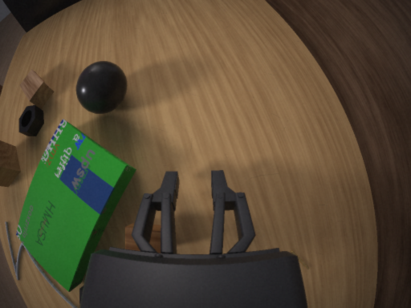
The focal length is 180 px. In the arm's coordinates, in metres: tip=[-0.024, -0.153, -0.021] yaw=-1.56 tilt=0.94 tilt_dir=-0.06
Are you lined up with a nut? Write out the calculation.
Nut: at (34, 122)
Spot straight below the gripper: (194, 177)
Error right in the picture: about -0.211 m
Error up in the picture: about 0.063 m
Picture right, in the arm's axes = (cos(yaw), sin(yaw)) = (cos(-1.56), sin(-1.56)) = (0.011, -1.000)
Picture up, in the arm's axes = (-sin(yaw), cos(yaw)) = (1.000, 0.011)
Move = error right * picture right + error up * picture up = -0.211 * (0.011, -1.000) + 0.063 * (1.000, 0.011) = (0.061, 0.212) m
Goal = tip + move = (-0.024, -0.153) + (0.061, 0.212) = (0.037, 0.059) m
Length of the move = sqrt(0.061^2 + 0.212^2) = 0.221 m
Lined up (within 0.02 m)? 0.221 >= 0.02, so no
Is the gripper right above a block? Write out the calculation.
Block: at (36, 89)
Spot straight below the gripper: (194, 177)
Error right in the picture: about -0.217 m
Error up in the picture: about 0.108 m
Picture right, in the arm's axes = (cos(yaw), sin(yaw)) = (cos(-1.56), sin(-1.56)) = (0.011, -1.000)
Picture up, in the arm's axes = (-sin(yaw), cos(yaw)) = (1.000, 0.011)
Move = error right * picture right + error up * picture up = -0.217 * (0.011, -1.000) + 0.108 * (1.000, 0.011) = (0.106, 0.218) m
Goal = tip + move = (-0.024, -0.153) + (0.106, 0.218) = (0.082, 0.065) m
Length of the move = sqrt(0.106^2 + 0.218^2) = 0.242 m
Lined up (within 0.02 m)? 0.242 >= 0.02, so no
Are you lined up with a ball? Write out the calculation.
Ball: at (101, 87)
Spot straight below the gripper: (194, 177)
Error right in the picture: about -0.085 m
Error up in the picture: about 0.075 m
Picture right, in the arm's axes = (cos(yaw), sin(yaw)) = (cos(-1.56), sin(-1.56)) = (0.011, -1.000)
Picture up, in the arm's axes = (-sin(yaw), cos(yaw)) = (1.000, 0.011)
Move = error right * picture right + error up * picture up = -0.085 * (0.011, -1.000) + 0.075 * (1.000, 0.011) = (0.074, 0.086) m
Goal = tip + move = (-0.024, -0.153) + (0.074, 0.086) = (0.050, -0.067) m
Length of the move = sqrt(0.074^2 + 0.086^2) = 0.113 m
Lined up (within 0.02 m)? 0.113 >= 0.02, so no
